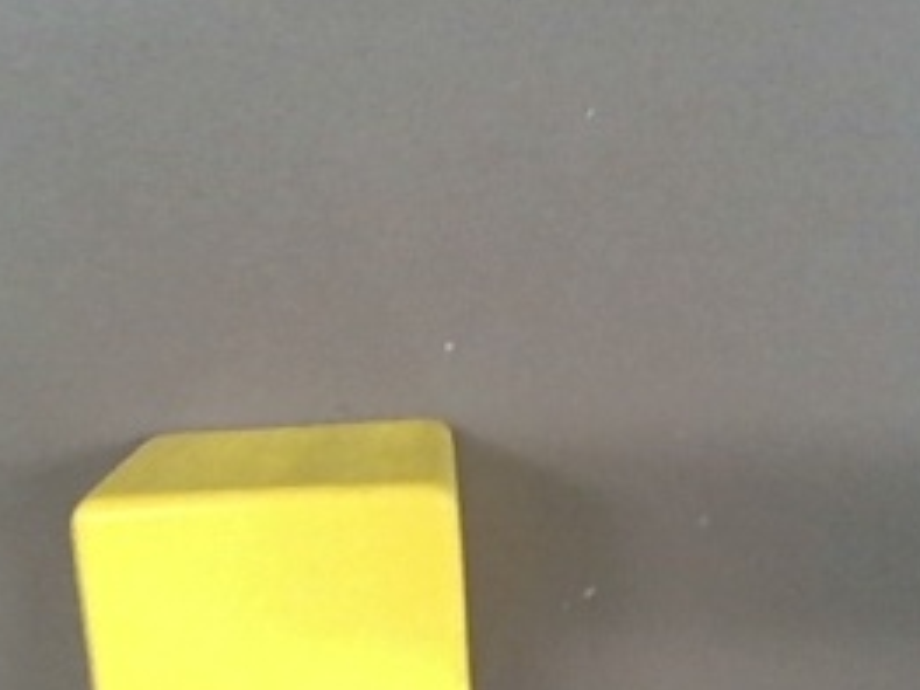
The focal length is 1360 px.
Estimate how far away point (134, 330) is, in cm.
21.4
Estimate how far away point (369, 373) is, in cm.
21.5
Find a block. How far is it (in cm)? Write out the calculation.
Location: (281, 635)
Edges: (85, 650), (465, 628)
Size in the image = √((465 − 85)² + (650 − 628)²) = 381 px
Physical size ≈ 4.9 cm
Depth = focal length × physical size / size in the image = 1360 × 4.9 / 381 = 17.5 cm
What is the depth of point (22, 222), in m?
0.21
